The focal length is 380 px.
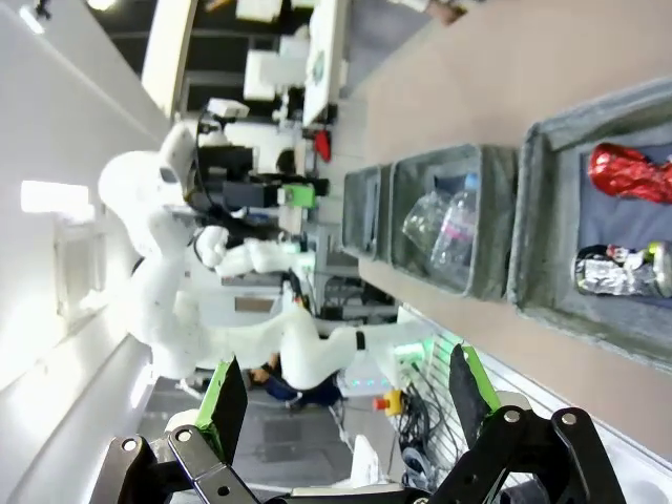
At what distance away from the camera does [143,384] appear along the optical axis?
4212 mm

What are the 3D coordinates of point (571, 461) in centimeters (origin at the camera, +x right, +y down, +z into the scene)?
(6.0, 5.0, 7.3)

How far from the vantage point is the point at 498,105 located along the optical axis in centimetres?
53.0

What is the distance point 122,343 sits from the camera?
362.7 centimetres

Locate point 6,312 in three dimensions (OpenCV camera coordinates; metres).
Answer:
(-1.887, 0.288, 1.608)

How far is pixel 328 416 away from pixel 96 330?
9.902 ft

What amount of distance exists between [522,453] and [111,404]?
399.1 centimetres

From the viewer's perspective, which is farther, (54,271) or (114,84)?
(114,84)

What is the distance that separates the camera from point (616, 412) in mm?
305

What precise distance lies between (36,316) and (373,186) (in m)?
2.31

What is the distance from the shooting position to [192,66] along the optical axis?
17.413ft

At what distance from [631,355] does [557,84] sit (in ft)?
1.17

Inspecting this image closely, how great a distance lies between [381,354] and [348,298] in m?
1.47

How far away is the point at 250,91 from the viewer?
4809 mm

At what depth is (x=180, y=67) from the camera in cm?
513.0

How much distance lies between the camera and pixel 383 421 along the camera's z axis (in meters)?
2.95

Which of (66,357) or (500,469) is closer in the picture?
(500,469)

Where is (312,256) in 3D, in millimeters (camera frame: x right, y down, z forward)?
(-132, -34, 2341)

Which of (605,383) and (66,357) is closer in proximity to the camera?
(605,383)

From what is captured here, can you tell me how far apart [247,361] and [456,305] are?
53.2 centimetres

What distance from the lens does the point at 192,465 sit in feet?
0.27

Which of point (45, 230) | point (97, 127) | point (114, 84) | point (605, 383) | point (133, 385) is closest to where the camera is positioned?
point (605, 383)

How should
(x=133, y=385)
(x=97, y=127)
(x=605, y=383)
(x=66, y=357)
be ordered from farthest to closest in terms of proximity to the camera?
(x=133, y=385) > (x=97, y=127) > (x=66, y=357) > (x=605, y=383)
